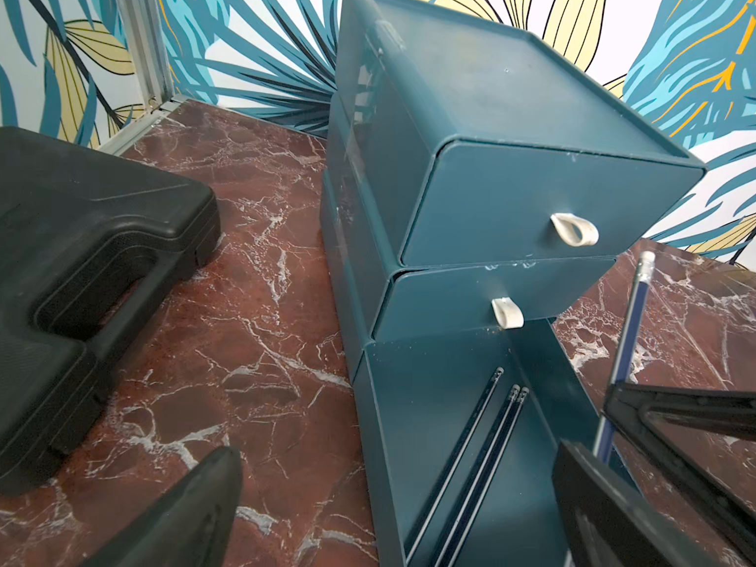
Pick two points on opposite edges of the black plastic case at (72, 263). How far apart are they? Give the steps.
True size ≈ 23.6 cm
Endpoints: (72, 145), (72, 449)
Size in the image = 449 − 145 = 304 px
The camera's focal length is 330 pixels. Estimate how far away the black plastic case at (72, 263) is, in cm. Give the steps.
Depth = focal length × true size / size in the image = 330 × 23.6 / 304 = 25.6 cm
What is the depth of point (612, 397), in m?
0.154
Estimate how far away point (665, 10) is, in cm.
42.3
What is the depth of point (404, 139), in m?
0.158
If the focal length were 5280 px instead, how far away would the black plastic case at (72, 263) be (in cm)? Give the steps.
Depth = focal length × true size / size in the image = 5280 × 23.6 / 304 = 409.9 cm
